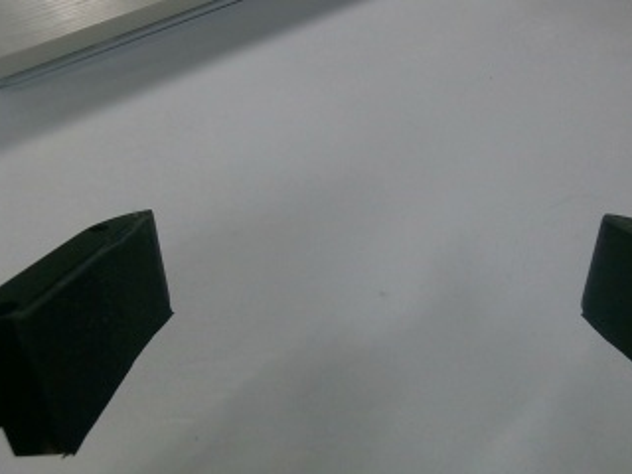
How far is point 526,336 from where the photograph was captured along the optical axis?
5.48 inches

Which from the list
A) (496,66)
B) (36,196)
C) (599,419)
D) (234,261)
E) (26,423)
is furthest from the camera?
(496,66)

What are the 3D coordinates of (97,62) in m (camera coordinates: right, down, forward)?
(-0.114, -0.092, 0.232)

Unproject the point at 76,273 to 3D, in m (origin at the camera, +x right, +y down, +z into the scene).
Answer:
(-0.037, 0.006, 0.069)

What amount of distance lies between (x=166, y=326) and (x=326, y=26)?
0.193 m

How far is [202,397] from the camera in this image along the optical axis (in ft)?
0.431

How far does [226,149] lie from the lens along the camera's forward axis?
19.3 centimetres

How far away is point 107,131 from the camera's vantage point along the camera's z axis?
7.92 inches

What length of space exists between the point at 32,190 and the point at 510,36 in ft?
0.843

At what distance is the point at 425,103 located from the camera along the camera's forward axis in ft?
0.687

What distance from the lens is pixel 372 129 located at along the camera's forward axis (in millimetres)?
199

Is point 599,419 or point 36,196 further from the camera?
point 36,196

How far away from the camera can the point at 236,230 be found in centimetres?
16.7

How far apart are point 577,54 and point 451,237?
158 millimetres

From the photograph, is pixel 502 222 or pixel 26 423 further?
pixel 502 222

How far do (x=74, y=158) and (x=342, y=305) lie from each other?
0.439ft

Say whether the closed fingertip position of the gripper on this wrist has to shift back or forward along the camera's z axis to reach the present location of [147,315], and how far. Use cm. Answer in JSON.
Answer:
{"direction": "back", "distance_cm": 2.5}

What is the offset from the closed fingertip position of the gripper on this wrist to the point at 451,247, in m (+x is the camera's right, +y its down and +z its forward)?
(0.034, 0.002, 0.050)

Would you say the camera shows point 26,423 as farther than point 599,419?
No

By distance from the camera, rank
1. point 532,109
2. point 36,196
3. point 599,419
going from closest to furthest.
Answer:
point 599,419, point 36,196, point 532,109

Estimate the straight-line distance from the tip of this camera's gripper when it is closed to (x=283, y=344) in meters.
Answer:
0.053

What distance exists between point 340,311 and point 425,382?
0.118 ft

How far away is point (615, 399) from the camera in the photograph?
126 millimetres

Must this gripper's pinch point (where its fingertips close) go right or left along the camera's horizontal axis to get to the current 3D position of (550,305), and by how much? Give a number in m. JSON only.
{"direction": "right", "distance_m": 0.065}

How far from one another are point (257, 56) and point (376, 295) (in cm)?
15.4

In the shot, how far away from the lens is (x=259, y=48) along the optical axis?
0.781 ft

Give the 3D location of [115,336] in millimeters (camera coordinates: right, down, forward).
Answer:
(-34, 17, 76)
